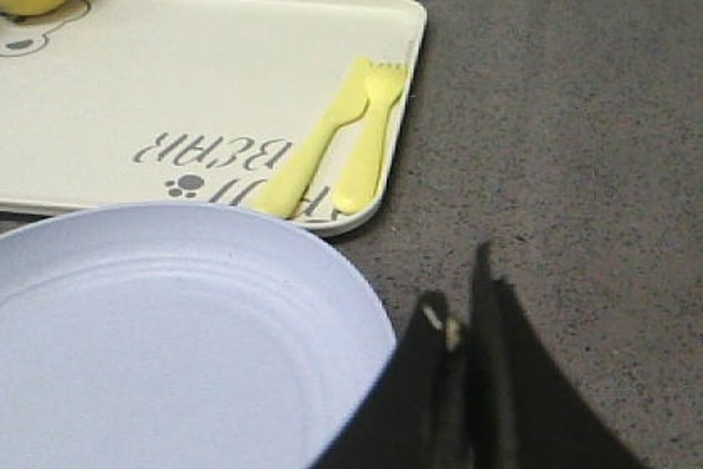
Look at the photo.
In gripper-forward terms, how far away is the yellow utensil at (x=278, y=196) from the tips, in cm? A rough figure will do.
29
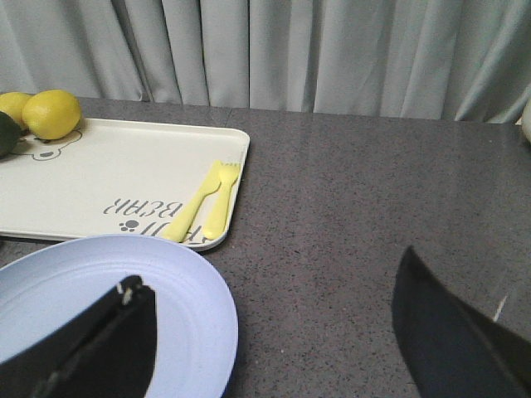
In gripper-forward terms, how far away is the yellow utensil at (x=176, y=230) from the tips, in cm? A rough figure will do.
29
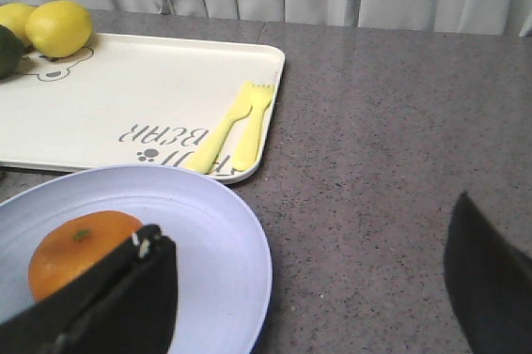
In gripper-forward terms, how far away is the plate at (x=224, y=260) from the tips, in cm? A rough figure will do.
18
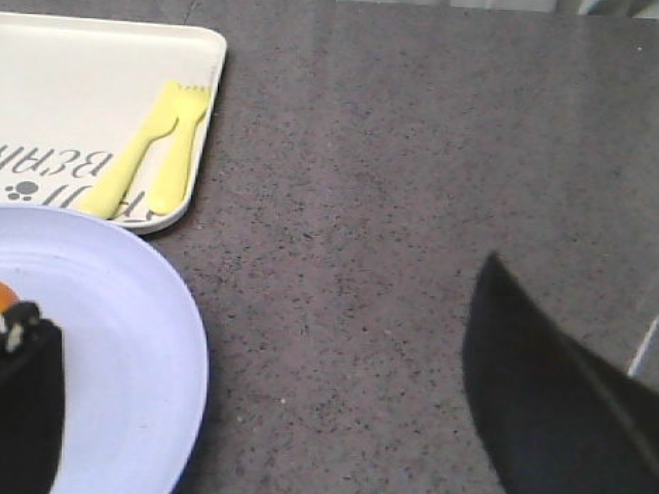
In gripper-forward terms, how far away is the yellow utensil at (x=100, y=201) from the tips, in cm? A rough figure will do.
29
